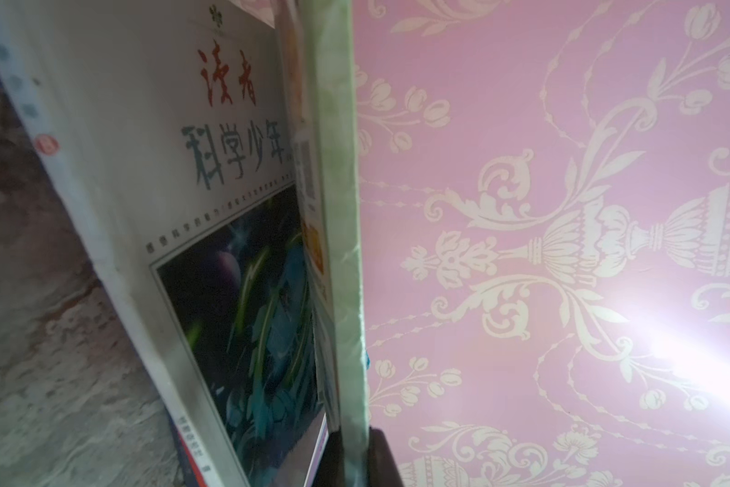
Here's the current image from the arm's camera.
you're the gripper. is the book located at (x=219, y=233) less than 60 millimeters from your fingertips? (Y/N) N
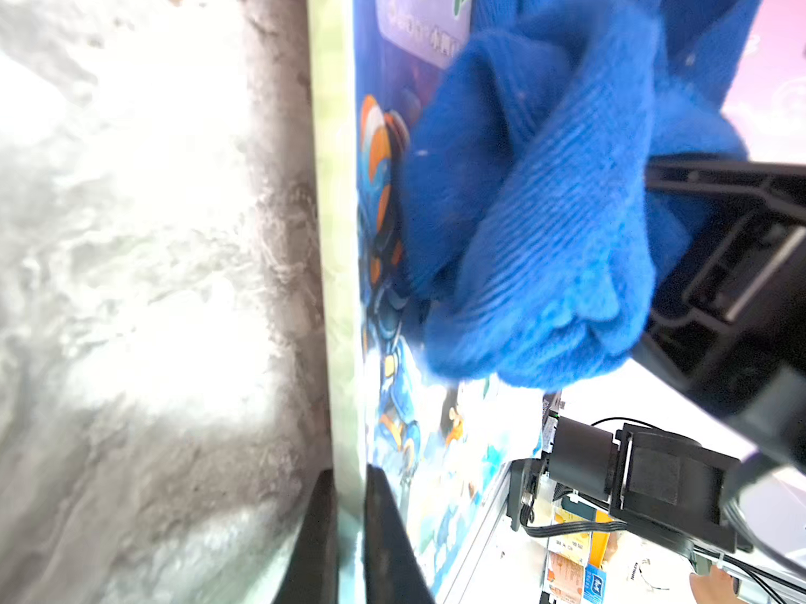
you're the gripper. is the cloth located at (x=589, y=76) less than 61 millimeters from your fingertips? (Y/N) N
